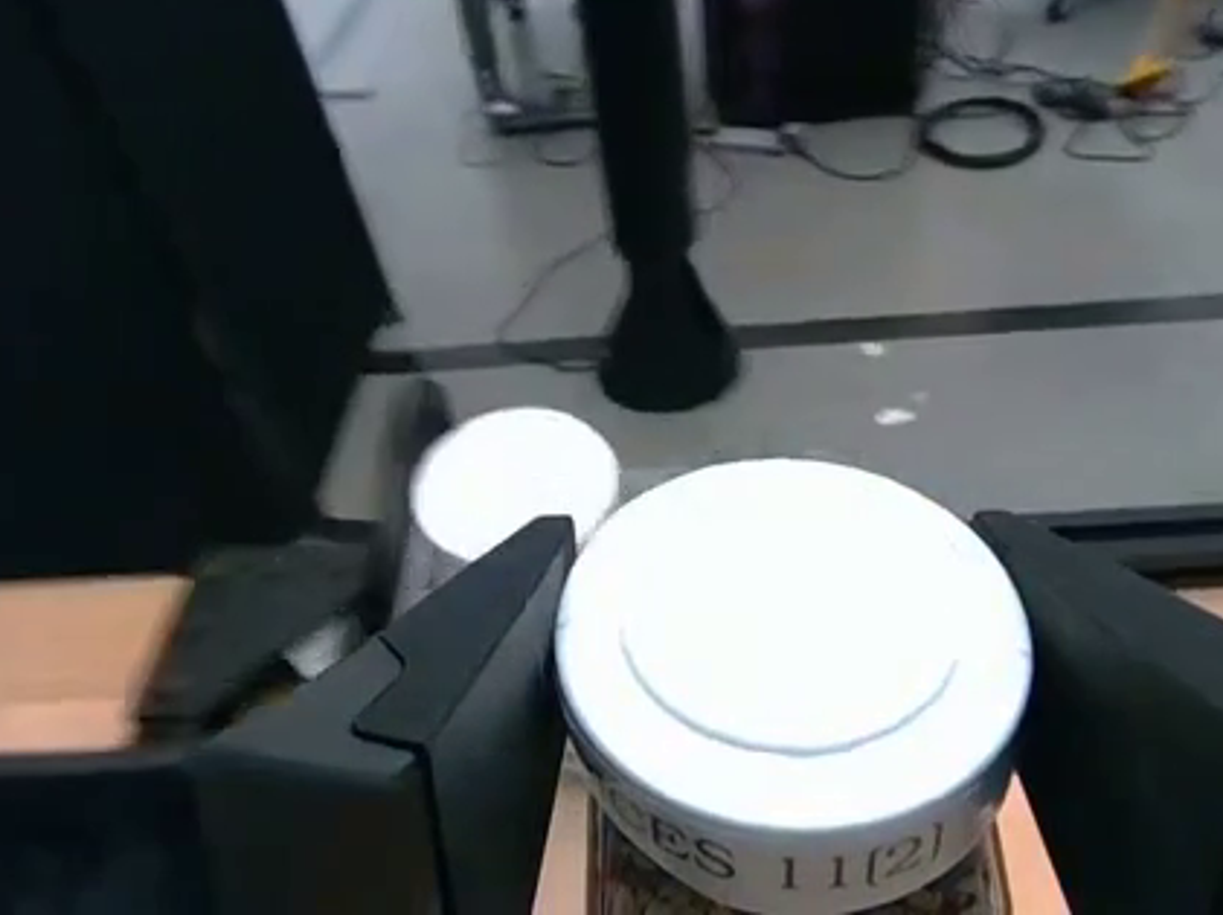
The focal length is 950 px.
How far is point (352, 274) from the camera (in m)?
1.66
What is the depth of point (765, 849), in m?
0.08
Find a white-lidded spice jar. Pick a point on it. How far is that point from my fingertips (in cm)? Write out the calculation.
Where the fingertips would meet: pixel (760, 566), depth ≈ 11.0 cm
White-lidded spice jar: pixel (788, 652), depth ≈ 8.5 cm
Forward = object depth - fingertip depth = 8.5 - 11.0 = -2.5 cm
Right of the fingertips ≈ 0.0 cm
Down from the fingertips ≈ 0.4 cm
Total distance = √(forward² + right² + down²) = √((-2.5)² + 0.0² + 0.4²) = 2.5 cm
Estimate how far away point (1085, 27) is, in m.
2.53
